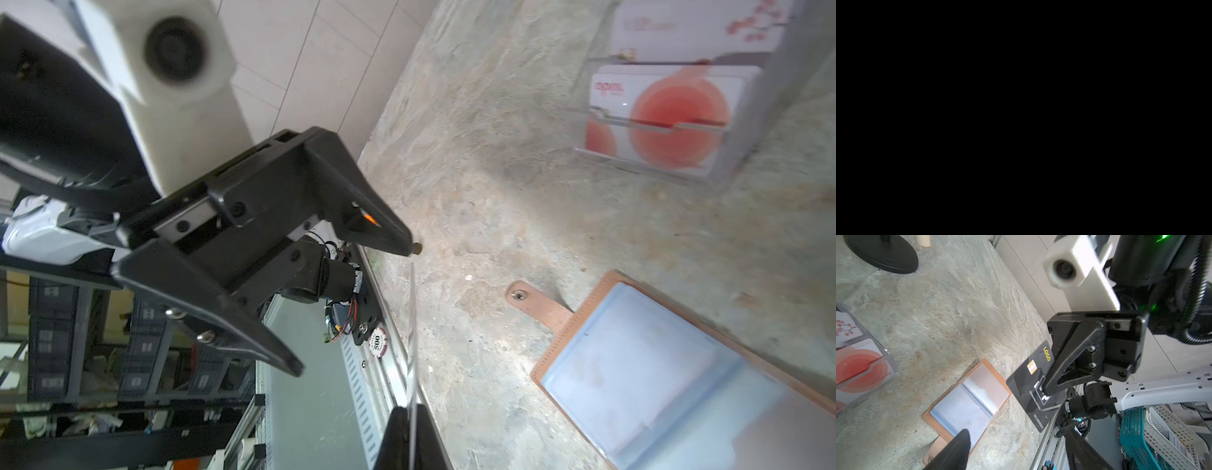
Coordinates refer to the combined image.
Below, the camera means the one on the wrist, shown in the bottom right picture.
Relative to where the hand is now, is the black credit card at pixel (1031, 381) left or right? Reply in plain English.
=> Aligning the TCP with the black credit card at pixel (1031, 381) requires a shift to the right.
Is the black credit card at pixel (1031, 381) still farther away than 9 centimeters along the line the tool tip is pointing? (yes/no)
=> no
